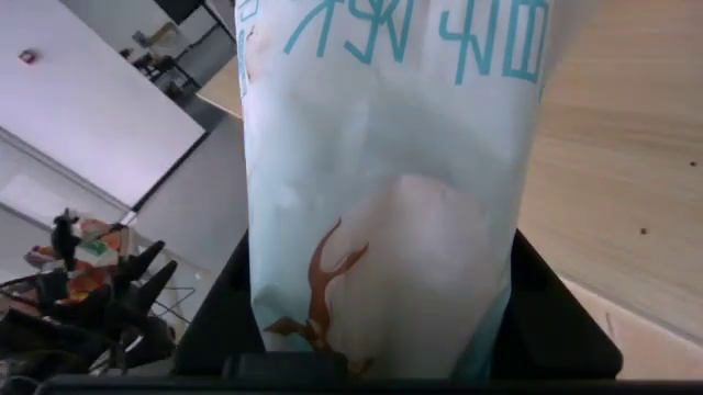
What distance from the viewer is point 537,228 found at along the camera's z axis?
0.25 metres

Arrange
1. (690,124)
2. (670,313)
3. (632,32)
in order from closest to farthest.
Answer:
(670,313), (690,124), (632,32)

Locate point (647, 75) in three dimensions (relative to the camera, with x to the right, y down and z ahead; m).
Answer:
(0.223, -0.092, 0.265)

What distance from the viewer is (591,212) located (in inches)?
9.11

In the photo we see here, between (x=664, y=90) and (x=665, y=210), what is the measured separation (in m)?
0.10

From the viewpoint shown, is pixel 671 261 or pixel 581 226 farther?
pixel 581 226

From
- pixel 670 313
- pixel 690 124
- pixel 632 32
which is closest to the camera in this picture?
pixel 670 313

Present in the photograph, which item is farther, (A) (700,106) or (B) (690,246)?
(A) (700,106)

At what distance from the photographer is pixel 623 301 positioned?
194 millimetres

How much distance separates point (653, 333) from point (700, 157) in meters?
0.11

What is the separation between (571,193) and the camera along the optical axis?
0.809 feet

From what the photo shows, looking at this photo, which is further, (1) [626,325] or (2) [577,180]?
(2) [577,180]

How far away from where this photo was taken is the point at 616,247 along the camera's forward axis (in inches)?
8.30

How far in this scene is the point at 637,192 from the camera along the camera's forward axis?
0.22 meters

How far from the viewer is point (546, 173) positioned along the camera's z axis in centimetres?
26.8

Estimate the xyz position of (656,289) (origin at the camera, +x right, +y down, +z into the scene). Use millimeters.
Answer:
(163, 49, 189)

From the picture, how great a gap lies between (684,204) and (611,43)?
17.2 cm

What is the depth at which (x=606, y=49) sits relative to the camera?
30.2cm

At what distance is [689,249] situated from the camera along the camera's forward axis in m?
0.19

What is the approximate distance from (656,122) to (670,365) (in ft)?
0.52

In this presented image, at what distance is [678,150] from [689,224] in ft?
0.18

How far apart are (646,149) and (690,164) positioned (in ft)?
0.08

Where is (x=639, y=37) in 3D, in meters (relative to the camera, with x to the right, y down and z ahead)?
(0.236, -0.131, 0.289)
